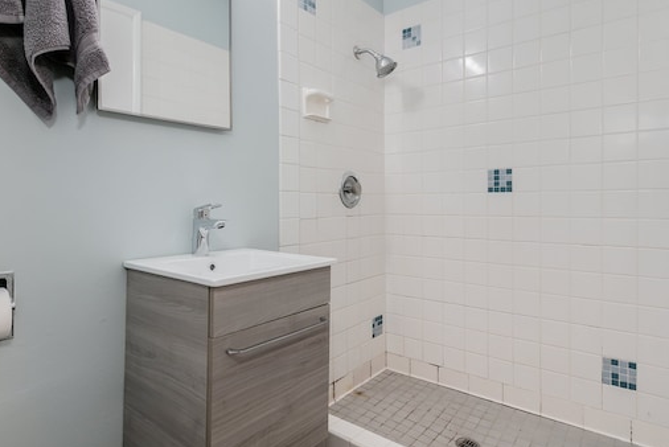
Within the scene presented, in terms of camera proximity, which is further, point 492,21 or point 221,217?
point 492,21

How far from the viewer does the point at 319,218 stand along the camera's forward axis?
6.38 feet

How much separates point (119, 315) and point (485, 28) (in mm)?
2113

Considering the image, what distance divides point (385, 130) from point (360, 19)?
64cm

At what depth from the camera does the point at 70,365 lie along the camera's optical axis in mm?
1143

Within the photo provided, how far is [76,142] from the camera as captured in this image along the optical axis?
3.72 feet

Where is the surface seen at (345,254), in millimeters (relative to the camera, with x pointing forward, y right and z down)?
(2098, 60, 165)

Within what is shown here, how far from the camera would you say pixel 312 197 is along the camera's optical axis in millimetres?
1910

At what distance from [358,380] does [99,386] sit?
135 centimetres

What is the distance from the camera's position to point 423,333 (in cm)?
226

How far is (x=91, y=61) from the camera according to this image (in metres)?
1.03

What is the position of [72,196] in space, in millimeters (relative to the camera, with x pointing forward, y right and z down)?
(1131, -768, -80)

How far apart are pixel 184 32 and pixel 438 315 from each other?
184 cm

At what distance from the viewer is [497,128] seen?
198cm

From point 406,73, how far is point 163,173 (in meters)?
1.58

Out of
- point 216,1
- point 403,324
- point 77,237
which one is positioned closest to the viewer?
point 77,237

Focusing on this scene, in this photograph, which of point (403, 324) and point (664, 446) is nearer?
point (664, 446)

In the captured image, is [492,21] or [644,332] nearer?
[644,332]

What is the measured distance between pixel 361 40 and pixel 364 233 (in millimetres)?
1102

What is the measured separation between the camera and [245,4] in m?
1.60

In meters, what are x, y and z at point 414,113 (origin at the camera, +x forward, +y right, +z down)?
(2.27, 0.47, -0.65)

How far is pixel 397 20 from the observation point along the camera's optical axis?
2331 millimetres

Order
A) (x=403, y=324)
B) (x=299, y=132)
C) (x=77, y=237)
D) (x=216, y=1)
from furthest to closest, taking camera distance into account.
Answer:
(x=403, y=324), (x=299, y=132), (x=216, y=1), (x=77, y=237)
